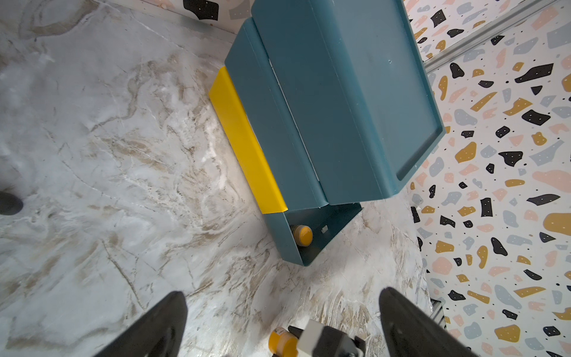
In the wrist cam, what up/down offset separates the end effector's pointing axis from the yellow slab located at (224, 98) (centimeters)?
up: 6.5 centimeters
Sideways, where's the yellow slab located at (224, 98) compared to the fingertips (centimeters)?
left: 8.1 centimeters
how far forward must the claw go to be level with the yellow slab located at (224, 98)
Use centimeters.
24.1 centimeters
